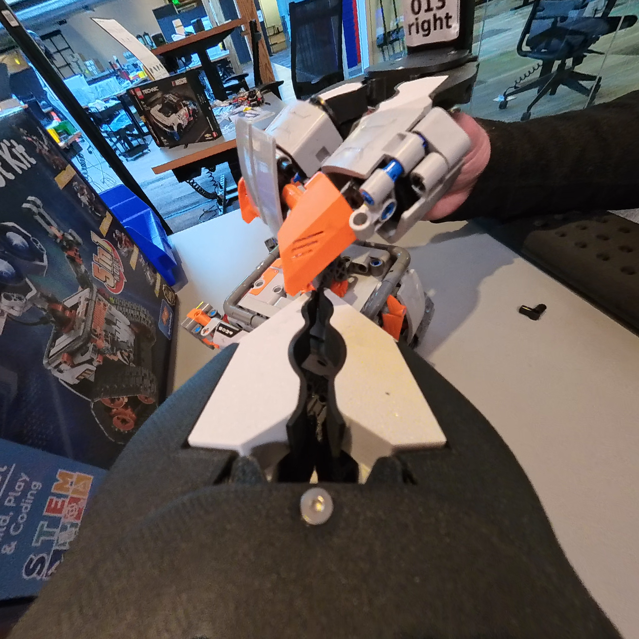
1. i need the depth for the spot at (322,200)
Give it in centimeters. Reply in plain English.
The depth of the spot at (322,200) is 9.8 centimeters.
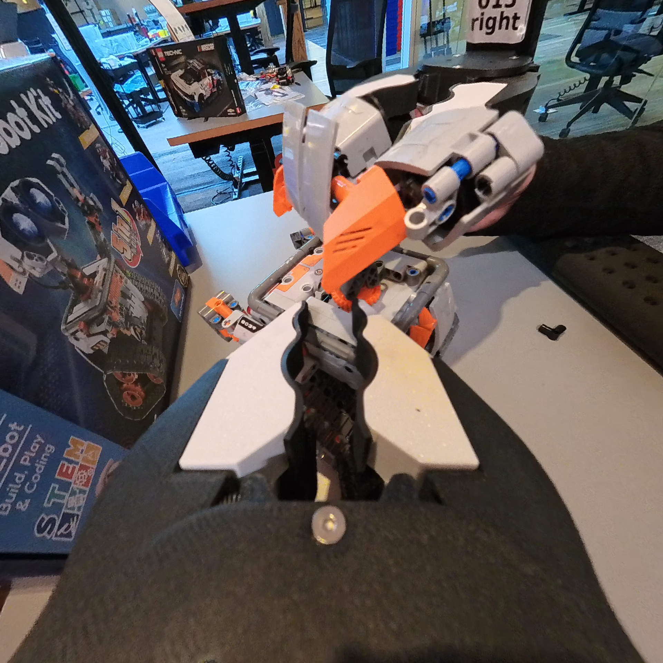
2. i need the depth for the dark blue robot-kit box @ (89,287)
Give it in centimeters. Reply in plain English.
The depth of the dark blue robot-kit box @ (89,287) is 19.4 centimeters.
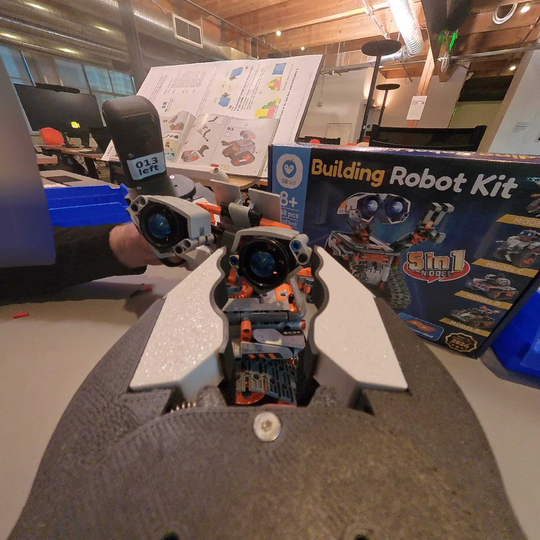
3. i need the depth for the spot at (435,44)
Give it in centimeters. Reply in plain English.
The depth of the spot at (435,44) is 392.8 centimeters.
